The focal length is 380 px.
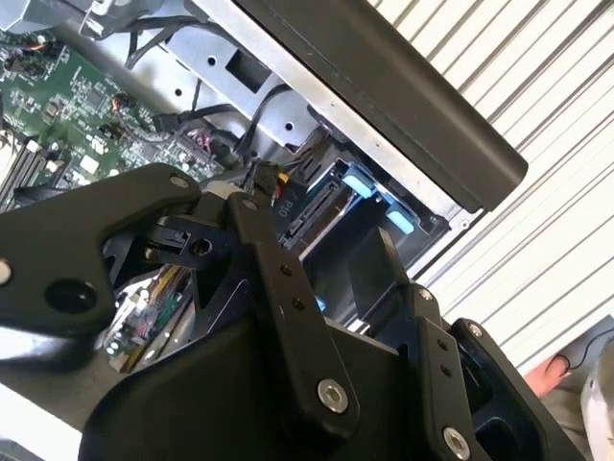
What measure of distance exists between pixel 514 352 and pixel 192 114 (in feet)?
1.371

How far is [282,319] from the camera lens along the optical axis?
0.074 metres

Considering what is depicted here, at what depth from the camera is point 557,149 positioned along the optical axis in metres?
0.341

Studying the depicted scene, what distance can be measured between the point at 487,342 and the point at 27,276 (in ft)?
0.372

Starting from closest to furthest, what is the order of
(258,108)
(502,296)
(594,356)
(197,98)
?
(258,108) < (197,98) < (502,296) < (594,356)

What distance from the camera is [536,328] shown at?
1.349 feet

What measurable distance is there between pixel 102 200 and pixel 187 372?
4.4cm

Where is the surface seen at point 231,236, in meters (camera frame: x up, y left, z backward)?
(-0.002, 0.020, -0.103)

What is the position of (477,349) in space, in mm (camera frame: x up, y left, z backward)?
(-34, -49, -108)

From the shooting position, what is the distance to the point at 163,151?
331 mm

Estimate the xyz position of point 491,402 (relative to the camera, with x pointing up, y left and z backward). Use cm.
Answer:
(-4.5, -4.8, -9.8)

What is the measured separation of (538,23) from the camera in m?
0.303

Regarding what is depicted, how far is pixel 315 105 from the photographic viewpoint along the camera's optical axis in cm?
17.3

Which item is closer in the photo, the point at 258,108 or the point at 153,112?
the point at 258,108

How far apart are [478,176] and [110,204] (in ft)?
0.526

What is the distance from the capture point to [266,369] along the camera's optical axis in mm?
72

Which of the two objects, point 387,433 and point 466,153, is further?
point 466,153

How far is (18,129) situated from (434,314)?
37.3 cm

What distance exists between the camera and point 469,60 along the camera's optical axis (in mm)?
314

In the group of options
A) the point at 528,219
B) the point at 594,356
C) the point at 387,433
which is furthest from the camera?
the point at 594,356

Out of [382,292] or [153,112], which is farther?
[153,112]

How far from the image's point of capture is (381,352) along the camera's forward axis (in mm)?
92

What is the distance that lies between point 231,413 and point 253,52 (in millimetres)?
149
